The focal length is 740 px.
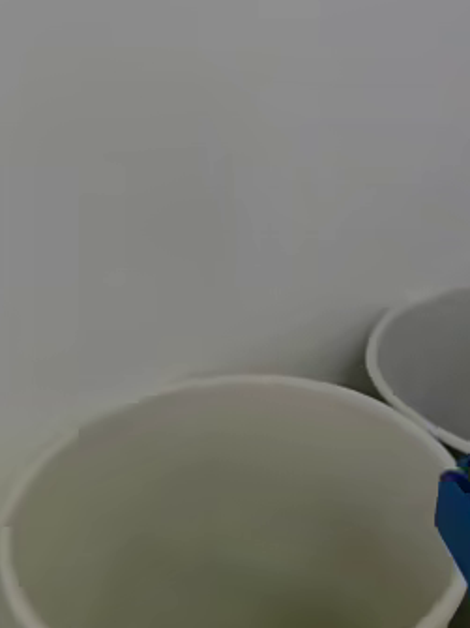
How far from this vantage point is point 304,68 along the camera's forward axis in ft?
1.294

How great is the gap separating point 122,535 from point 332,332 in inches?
6.95

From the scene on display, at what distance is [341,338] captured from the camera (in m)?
0.475

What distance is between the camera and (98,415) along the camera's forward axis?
395mm

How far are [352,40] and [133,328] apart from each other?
0.647 ft

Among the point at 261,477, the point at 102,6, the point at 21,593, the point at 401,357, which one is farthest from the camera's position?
the point at 401,357

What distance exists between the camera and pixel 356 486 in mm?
415

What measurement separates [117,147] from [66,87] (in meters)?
0.038

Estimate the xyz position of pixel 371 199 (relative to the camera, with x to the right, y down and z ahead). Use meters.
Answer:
(0.081, -0.069, 0.448)

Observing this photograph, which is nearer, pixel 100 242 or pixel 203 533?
pixel 100 242

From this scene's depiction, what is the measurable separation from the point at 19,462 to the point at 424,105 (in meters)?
0.308

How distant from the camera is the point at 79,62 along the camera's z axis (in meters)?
0.335

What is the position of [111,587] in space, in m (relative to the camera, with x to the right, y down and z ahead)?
(-0.071, 0.156, 0.421)

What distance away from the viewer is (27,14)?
31.6cm

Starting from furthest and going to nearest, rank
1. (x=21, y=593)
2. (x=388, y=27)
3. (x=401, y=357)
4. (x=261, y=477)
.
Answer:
(x=401, y=357), (x=261, y=477), (x=388, y=27), (x=21, y=593)

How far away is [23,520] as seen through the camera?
337 millimetres

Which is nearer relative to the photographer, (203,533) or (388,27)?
(388,27)

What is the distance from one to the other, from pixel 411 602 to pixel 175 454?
14.6 cm

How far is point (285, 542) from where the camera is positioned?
45.4 cm

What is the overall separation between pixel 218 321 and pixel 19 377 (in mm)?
117

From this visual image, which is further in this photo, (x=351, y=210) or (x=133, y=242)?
(x=351, y=210)

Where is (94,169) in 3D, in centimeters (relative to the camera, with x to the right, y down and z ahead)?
(-6.9, -7.1, 35.6)

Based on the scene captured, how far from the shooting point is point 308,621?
0.471m
